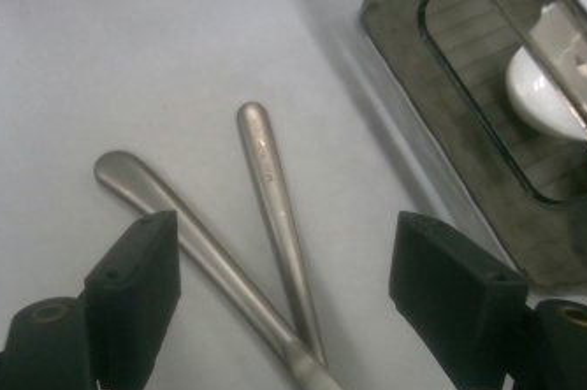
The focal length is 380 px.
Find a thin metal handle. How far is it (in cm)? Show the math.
Position in the image: (255, 127)
Opposite edges: (248, 105), (322, 363)
Apparent size = sqrt((322 - 248)^2 + (363 - 105)^2) = 268 px
Physical size: about 11.0 cm
Distance from the camera = focal length * physical size / apparent size = 380 * 11.0 / 268 = 15.6 cm
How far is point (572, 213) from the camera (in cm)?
11.6
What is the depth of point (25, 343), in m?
0.058
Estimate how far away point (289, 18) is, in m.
0.182
